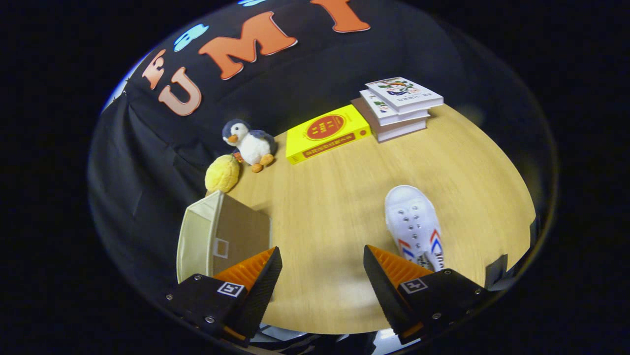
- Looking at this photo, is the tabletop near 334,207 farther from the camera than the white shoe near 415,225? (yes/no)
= Yes.
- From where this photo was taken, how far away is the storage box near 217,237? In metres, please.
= 0.222
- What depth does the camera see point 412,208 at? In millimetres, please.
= 212
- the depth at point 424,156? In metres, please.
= 0.326
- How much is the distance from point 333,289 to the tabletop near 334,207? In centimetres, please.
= 19.5
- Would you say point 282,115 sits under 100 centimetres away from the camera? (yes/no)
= Yes.
